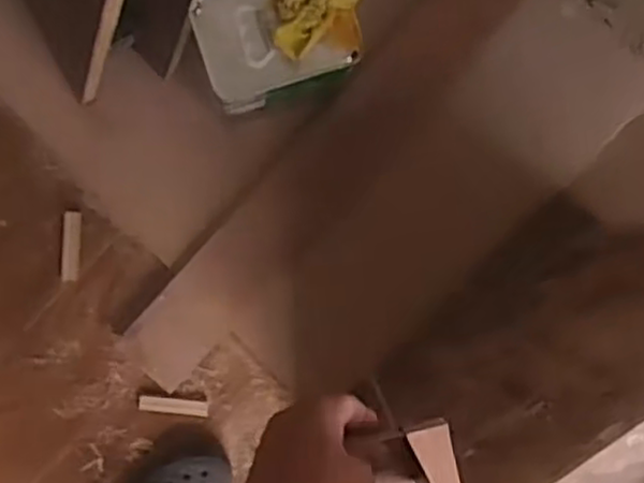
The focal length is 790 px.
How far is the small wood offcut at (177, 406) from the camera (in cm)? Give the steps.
Endpoints: (138, 402), (208, 410)
True size ≈ 9.2 cm
Size in the image = √((208 - 138)² + (410 - 402)²) = 70 px
Depth = focal length · true size / size in the image = 790 · 9.2 / 70 = 103.8 cm
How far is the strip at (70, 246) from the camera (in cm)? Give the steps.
Endpoints: (72, 211), (69, 281)
True size ≈ 9.0 cm
Size in the image = √((72 - 69)² + (281 - 211)²) = 70 px
Depth = focal length · true size / size in the image = 790 · 9.0 / 70 = 101.6 cm
